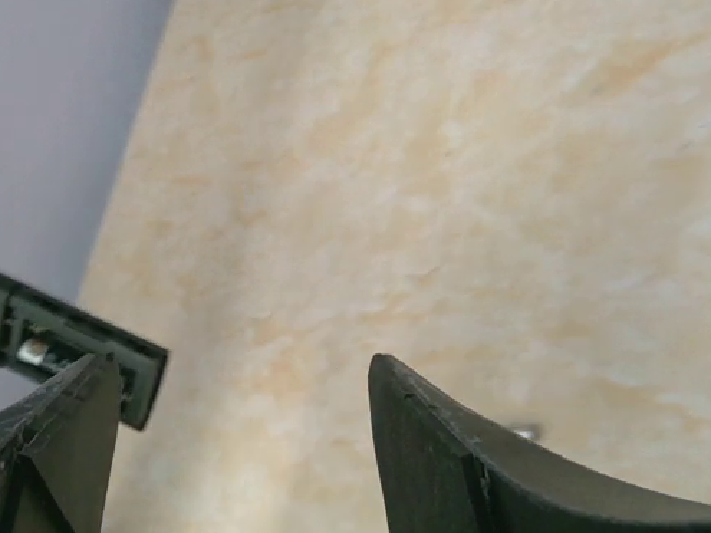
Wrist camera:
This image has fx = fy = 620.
Q: Looking at this photo, what's the depth of the surface at (517, 51)?
[a] 31.3cm
[b] 45.6cm
A: [b]
Q: Along the camera's viewing axis, how much farther is the surface at (300, 7) than the surface at (662, 413)?
[a] 46.4cm
[b] 27.8cm
[c] 77.5cm
[d] 16.7cm
A: [b]
Q: Let me know the depth of the surface at (698, 292).
[a] 34.7cm
[b] 61.8cm
[c] 196.0cm
[d] 110.1cm
A: [a]
Q: Depth reading at the surface at (322, 402)?
[a] 26.0cm
[b] 45.9cm
A: [b]
Q: Quick one: depth of the surface at (173, 94)?
[a] 71.4cm
[b] 37.6cm
[c] 19.8cm
[d] 135.7cm
A: [a]
Q: is the surface at (615, 174) closer than 60cm to the camera
[a] Yes
[b] No
A: [a]
Q: Measure how far the surface at (300, 7) and the surface at (698, 292) are from each other.
[a] 44.4cm
[b] 79.3cm
A: [a]
